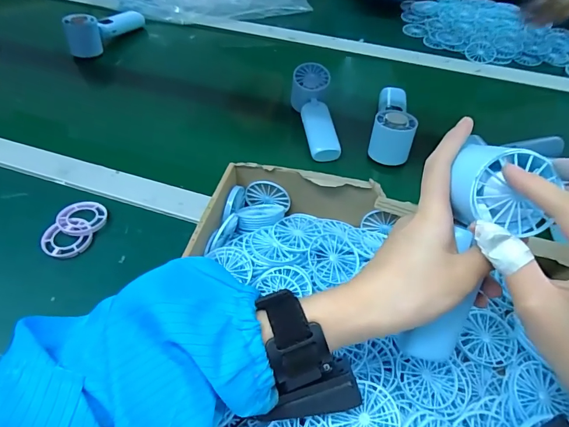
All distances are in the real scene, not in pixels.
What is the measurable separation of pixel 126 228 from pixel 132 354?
268mm

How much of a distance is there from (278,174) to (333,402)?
0.22 m

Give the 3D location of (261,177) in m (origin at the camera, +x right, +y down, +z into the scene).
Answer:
(-0.024, -0.037, 0.410)

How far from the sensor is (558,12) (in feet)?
2.08

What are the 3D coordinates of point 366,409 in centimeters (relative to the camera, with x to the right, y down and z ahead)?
(6.0, 14.4, 28.7)

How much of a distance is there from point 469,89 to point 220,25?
61.0 centimetres

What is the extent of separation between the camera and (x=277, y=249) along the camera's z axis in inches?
14.98

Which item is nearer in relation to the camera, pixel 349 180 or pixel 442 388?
pixel 442 388

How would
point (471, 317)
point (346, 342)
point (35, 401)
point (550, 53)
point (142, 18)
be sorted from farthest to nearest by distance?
point (142, 18) → point (550, 53) → point (471, 317) → point (346, 342) → point (35, 401)

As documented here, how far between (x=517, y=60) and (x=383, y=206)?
0.51 m

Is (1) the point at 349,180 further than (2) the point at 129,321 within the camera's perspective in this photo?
Yes

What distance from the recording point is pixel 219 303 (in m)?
0.23

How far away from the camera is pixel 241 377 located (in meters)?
0.22

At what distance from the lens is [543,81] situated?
2.192ft

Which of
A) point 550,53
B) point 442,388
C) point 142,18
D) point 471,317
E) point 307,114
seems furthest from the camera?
point 142,18

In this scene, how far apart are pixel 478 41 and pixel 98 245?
720 millimetres

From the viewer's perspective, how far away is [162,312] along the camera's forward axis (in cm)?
21.0

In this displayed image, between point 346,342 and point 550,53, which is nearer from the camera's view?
point 346,342

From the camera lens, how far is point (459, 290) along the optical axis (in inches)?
9.42

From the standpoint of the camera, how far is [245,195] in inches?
17.26

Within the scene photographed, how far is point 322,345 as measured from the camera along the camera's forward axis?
0.23 meters

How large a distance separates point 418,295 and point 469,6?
31.45 inches

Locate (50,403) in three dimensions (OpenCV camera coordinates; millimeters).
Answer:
(-118, 96, 198)
